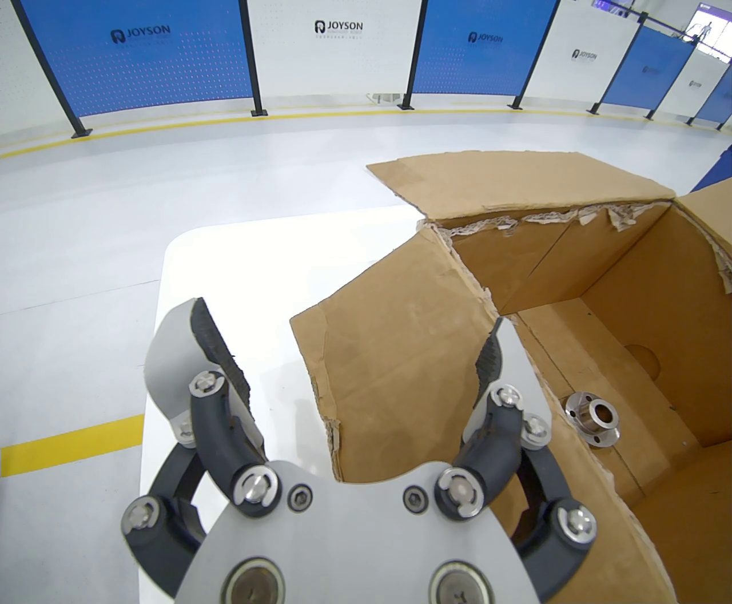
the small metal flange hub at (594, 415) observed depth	250 millimeters
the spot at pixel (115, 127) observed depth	1918 millimeters
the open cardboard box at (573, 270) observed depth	299 millimeters
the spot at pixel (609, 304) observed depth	337 millimeters
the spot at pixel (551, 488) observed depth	70 millimeters
